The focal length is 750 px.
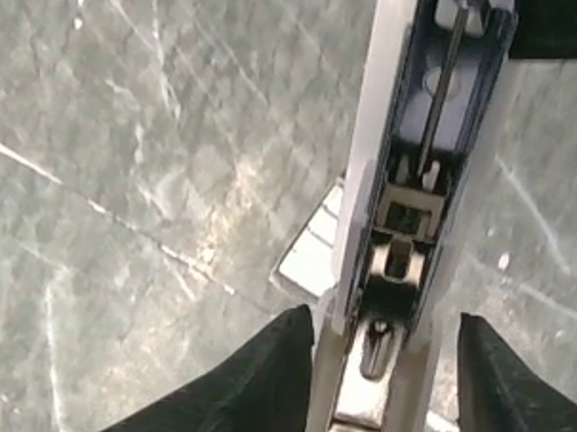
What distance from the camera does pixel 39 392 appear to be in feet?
1.281

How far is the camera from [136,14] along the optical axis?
0.361m

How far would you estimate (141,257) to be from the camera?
375 millimetres

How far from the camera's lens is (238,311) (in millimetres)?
371

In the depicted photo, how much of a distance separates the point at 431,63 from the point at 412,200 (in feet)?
0.081

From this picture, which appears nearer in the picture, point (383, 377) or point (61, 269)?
point (383, 377)

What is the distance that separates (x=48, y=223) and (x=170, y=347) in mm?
83

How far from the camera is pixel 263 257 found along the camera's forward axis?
14.42 inches

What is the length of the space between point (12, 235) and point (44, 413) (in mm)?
91

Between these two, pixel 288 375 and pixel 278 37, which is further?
pixel 278 37

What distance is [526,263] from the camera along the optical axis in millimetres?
348

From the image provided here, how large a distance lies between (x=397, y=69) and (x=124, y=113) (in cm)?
26.2

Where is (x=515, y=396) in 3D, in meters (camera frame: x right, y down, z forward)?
(0.029, 0.024, 0.094)

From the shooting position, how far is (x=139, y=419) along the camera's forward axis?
9.4 centimetres

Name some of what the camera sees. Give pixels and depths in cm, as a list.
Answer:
- white stapler [427,63]: 12.2 cm

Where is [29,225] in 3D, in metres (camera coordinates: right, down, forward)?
(-0.122, 0.005, 0.380)

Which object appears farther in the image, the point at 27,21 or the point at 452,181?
the point at 27,21

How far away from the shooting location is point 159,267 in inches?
14.72
